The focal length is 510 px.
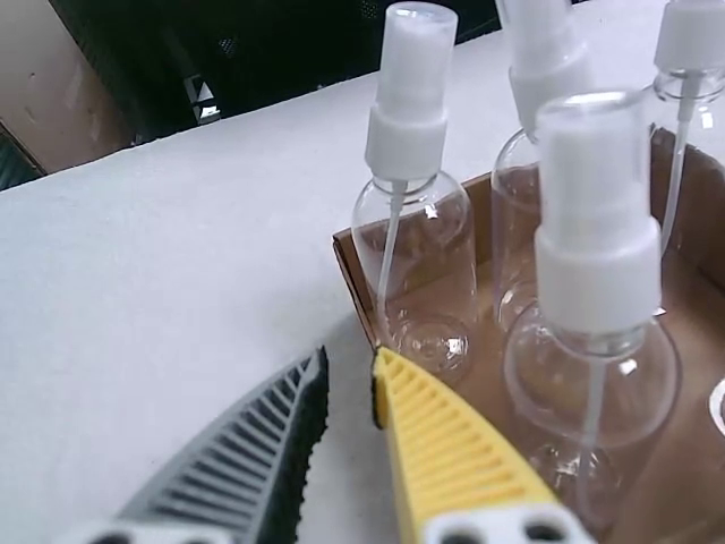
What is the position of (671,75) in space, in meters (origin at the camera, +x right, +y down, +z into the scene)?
(0.092, -0.060, 0.154)

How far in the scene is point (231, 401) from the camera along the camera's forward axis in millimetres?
237

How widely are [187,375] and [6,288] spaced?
0.163 m

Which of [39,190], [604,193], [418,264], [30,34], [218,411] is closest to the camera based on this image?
[604,193]

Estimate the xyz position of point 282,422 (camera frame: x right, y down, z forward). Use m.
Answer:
(-0.016, 0.029, 0.102)

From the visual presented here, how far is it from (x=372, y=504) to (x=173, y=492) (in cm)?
12.6

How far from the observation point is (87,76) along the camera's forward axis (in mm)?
1082

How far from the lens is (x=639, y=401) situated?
114 mm

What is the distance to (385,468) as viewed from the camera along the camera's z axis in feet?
0.664

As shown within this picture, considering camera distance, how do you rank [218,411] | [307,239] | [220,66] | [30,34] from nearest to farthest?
1. [218,411]
2. [307,239]
3. [220,66]
4. [30,34]

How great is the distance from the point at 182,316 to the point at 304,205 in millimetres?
97

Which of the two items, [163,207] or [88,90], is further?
[88,90]

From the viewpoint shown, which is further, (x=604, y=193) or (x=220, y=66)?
(x=220, y=66)

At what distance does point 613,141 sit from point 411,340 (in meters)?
0.134

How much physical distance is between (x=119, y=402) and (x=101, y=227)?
146 millimetres

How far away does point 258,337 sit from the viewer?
0.258 metres

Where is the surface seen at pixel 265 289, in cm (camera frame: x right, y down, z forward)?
(-5.4, 0.9, 27.8)

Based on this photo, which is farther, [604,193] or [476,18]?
[476,18]

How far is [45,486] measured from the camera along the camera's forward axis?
22.8 centimetres

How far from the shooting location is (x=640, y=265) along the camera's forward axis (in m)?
0.093

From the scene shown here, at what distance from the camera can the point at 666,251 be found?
24.3cm

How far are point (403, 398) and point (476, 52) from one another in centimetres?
36.2

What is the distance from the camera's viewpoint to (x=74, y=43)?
1.064 metres
